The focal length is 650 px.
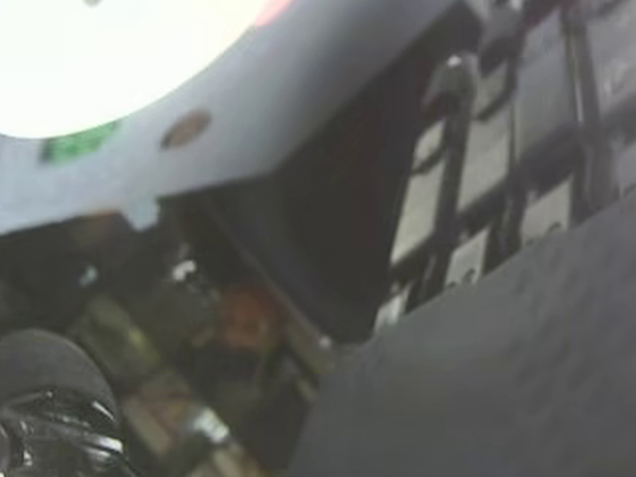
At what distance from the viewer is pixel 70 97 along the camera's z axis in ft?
1.159

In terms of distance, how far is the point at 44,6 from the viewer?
0.973 feet

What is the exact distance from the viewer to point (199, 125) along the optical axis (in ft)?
1.926

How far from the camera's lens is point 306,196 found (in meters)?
0.947

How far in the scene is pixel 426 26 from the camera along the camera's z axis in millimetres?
841

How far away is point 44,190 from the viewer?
49.4 cm

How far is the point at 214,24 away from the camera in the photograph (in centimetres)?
39.5
